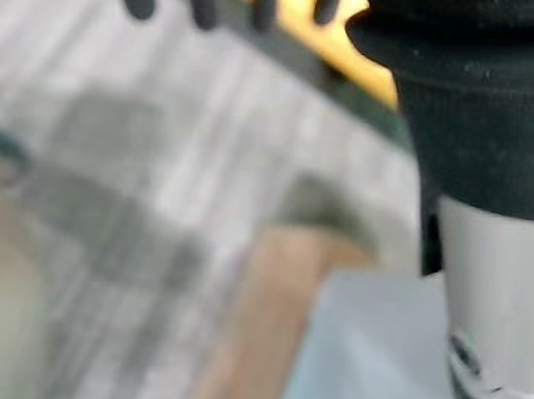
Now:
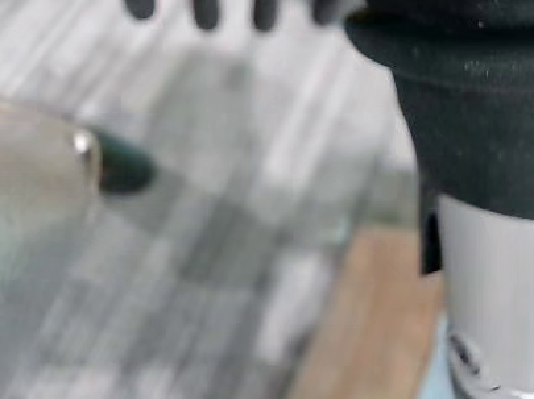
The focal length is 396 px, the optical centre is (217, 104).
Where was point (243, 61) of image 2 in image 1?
[153, 80]
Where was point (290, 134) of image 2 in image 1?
[198, 149]
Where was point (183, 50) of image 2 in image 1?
[94, 70]
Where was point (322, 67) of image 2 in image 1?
[229, 86]
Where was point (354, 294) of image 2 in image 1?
[252, 295]
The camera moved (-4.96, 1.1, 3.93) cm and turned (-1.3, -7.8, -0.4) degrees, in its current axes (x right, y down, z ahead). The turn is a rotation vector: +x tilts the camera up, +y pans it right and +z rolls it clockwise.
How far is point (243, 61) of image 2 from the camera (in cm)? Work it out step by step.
In image 1: (153, 80)
Lens distortion: small
Without the rotation = (153, 80) rotated by (1.3, 7.8, 0.4) degrees = (208, 71)
Disparity in x = 208 − 243 = -35 px
Pixels from centre = 208 − 217 = -9 px
Depth = (focal length × move right − pixels from centre × move ahead) ÷ disparity = (396 × (-4.96) − (-9) × 3.93) ÷ (-35) = (-1964.16 − (-35.37)) ÷ (-35) = -1928.79 ÷ (-35) = 55.1 cm
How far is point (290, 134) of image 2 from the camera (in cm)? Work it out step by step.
In image 1: (198, 149)
Lens distortion: small
Without the rotation = (198, 149) rotated by (1.3, 7.8, 0.4) degrees = (252, 140)
Disparity in x = 252 − 290 = -38 px
Pixels from centre = 252 − 217 = 35 px
Depth = (focal length × move right − pixels from centre × move ahead) ÷ disparity = (396 × (-4.96) − 35 × 3.93) ÷ (-38) = (-1964.16 − 137.55) ÷ (-38) = -2101.71 ÷ (-38) = 55.3 cm
